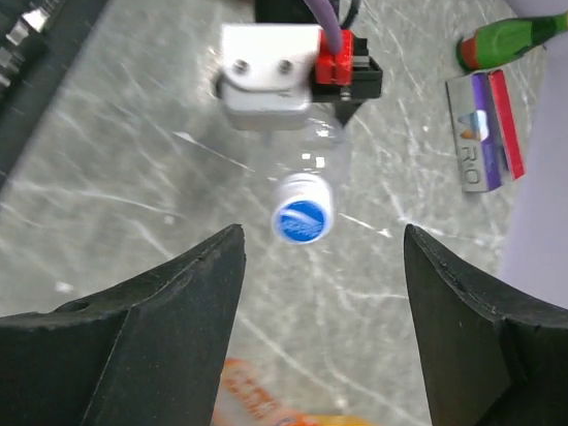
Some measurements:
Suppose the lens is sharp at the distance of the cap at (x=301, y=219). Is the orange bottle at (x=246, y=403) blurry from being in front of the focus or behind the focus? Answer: behind the focus
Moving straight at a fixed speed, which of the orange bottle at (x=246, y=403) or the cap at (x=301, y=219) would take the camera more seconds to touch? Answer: the orange bottle
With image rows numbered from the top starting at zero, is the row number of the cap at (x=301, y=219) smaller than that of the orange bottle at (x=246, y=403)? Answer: yes
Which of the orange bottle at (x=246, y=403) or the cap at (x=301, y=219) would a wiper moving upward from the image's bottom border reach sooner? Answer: the orange bottle
